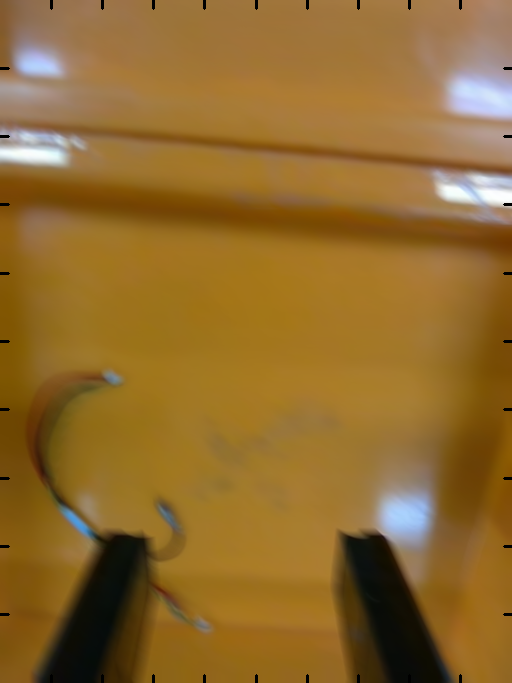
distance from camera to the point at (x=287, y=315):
0.223 m
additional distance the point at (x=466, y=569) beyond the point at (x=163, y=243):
0.060 m
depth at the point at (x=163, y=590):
0.271 m
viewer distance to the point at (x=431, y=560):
0.269 m
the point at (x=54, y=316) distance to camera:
0.222 m
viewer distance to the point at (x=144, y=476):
0.248 m
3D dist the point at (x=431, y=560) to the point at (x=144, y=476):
0.191 m
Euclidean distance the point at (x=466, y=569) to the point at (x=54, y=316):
0.298 m
